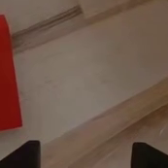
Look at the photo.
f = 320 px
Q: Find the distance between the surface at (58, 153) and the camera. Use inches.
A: Around 6 in.
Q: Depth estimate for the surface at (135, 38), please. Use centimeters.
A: About 17 cm.
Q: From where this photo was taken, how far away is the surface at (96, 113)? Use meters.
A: Roughly 0.16 m from the viewpoint.
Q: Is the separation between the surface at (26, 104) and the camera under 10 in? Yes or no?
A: yes
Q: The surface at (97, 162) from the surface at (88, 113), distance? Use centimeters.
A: My estimate is 3 cm.
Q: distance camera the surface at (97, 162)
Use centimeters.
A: Its depth is about 16 cm.
